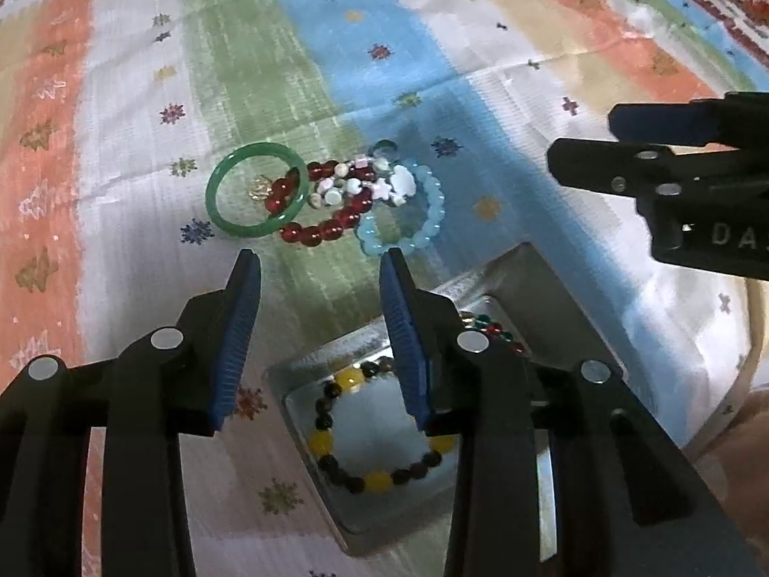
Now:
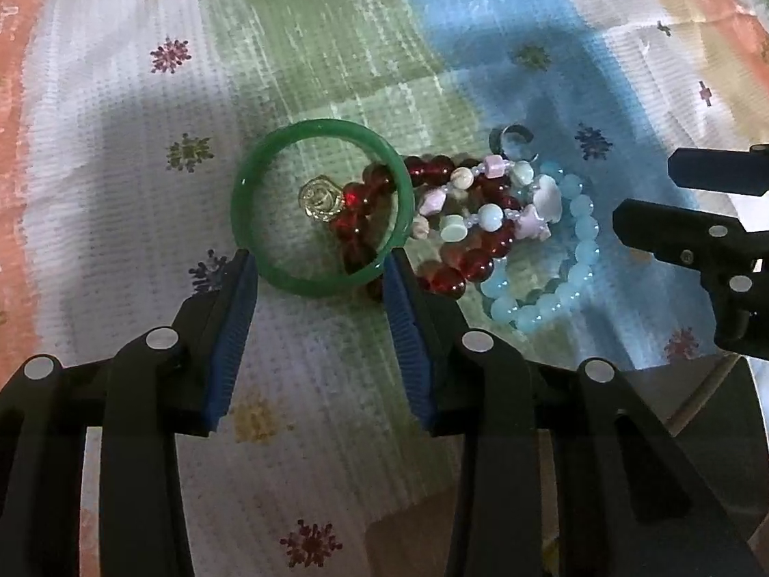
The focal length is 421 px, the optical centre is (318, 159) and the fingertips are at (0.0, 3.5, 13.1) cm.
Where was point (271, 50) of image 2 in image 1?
[233, 108]
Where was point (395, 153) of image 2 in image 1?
[302, 161]
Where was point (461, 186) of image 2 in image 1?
[340, 174]
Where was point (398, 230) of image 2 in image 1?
[299, 201]
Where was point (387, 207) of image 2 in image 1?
[296, 190]
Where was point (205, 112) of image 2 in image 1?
[192, 145]
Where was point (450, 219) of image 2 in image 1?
[330, 190]
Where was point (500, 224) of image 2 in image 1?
[359, 190]
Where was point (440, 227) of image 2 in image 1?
[326, 197]
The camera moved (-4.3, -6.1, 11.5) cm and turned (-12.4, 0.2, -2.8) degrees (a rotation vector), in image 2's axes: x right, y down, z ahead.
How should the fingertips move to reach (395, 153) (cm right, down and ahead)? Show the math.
Same point in image 1: (302, 161)
Lens distortion: small
Without the rotation = (302, 161) rotated by (12.4, -0.2, 2.8) degrees = (302, 68)
Parallax in x = 302 - 395 = -93 px
Pixels from centre = 302 - 318 = -16 px
Depth = (focal length · move right - pixels from centre · move ahead) / parallax = (421 · (-4.3) - (-16) · 11.5) / (-93) = (-1810.3 - (-184)) / (-93) = -1626.3 / (-93) = 17.5 cm
Right of the camera = (x - centre x) · depth / focal length = (395 - 318) · 17.5 / 421 = 3.2 cm
Down from the camera = (y - centre y) · depth / focal length = (153 - 159) · 17.5 / 421 = -0.2 cm
Offset = (right, down, depth) - fingertips = (3.2, -0.2, 17.5) - (0.0, 3.5, 13.1) = (3.2, -3.7, 4.4) cm
Between the fingers? no
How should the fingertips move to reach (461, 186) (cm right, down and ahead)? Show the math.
Same point in image 1: (340, 174)
Lens distortion: small
Without the rotation = (340, 174) rotated by (12.4, -0.2, 2.8) degrees = (340, 83)
Parallax in x = 340 - 461 = -121 px
Pixels from centre = 340 - 318 = 22 px
Depth = (focal length · move right - pixels from centre · move ahead) / parallax = (421 · (-4.3) - 22 · 11.5) / (-121) = (-1810.3 - 253) / (-121) = -2063.3 / (-121) = 17.1 cm
Right of the camera ≈ 6.0 cm
Down from the camera ≈ 1.1 cm
Offset = (right, down, depth) - fingertips = (6.0, 1.1, 17.1) - (0.0, 3.5, 13.1) = (6.0, -2.4, 4.0) cm
Between the fingers? no
